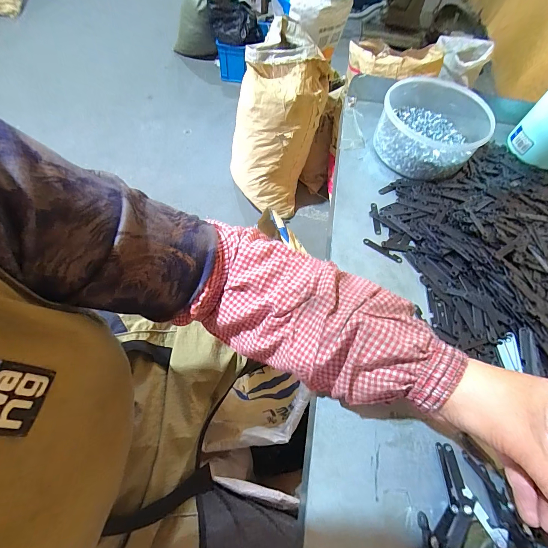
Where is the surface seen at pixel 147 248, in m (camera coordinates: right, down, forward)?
(-0.097, -0.019, 0.229)

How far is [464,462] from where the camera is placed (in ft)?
0.90

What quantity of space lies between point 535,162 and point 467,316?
0.32m

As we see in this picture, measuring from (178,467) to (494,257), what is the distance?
18.98 inches

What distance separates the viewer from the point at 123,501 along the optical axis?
324 millimetres

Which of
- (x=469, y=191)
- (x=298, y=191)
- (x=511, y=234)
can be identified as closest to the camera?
(x=511, y=234)

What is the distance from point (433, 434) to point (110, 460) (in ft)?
0.94

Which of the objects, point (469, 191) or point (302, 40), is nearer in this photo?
point (469, 191)

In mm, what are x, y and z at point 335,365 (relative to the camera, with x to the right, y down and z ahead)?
(52, 78, 253)

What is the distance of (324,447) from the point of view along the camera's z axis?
0.27m

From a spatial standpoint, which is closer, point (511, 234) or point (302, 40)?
point (511, 234)

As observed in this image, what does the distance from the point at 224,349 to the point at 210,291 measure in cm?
27.1

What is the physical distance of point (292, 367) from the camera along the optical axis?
25.6 cm

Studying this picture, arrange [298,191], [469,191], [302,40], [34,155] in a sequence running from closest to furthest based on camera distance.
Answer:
[34,155] < [469,191] < [302,40] < [298,191]

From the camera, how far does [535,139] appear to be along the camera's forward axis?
17.62 inches

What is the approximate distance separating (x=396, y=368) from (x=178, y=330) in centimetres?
38.6

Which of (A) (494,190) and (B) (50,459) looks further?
(A) (494,190)

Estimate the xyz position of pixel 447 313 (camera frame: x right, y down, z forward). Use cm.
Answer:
(19.6, 4.4, 33.6)

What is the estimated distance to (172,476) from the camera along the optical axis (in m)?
0.39

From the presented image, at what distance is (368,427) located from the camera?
28.1cm

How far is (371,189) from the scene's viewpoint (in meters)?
0.43

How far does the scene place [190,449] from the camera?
0.43 metres
